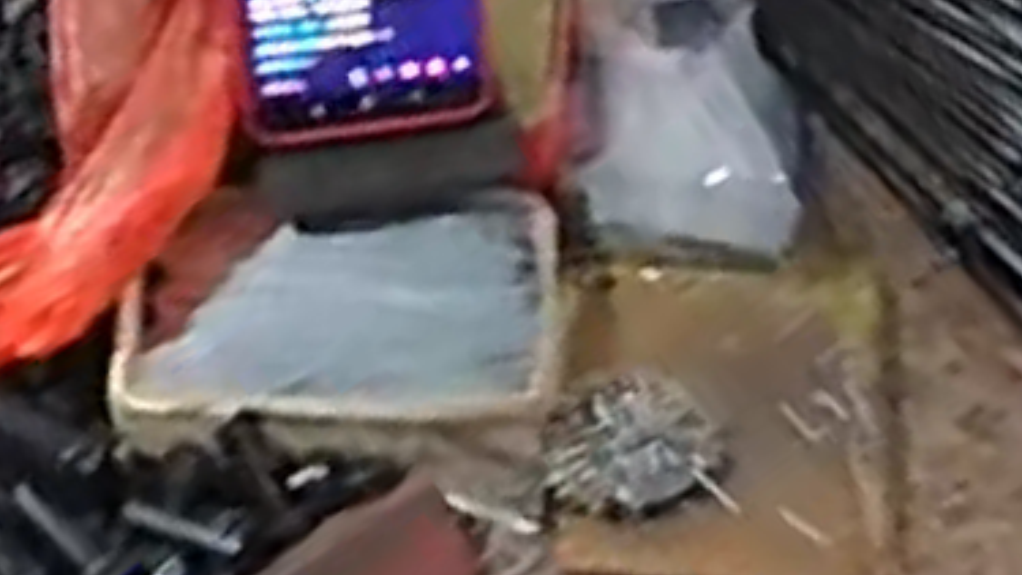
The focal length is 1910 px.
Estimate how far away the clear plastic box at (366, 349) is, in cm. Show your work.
Opposite edges: (118, 310), (566, 343)
Physical span ≈ 13.6 cm
Span in the image = √((566 - 118)² + (343 - 310)²) = 449 px
Distance from the camera = focal length × physical span / span in the image = 1910 × 13.6 / 449 = 57.9 cm
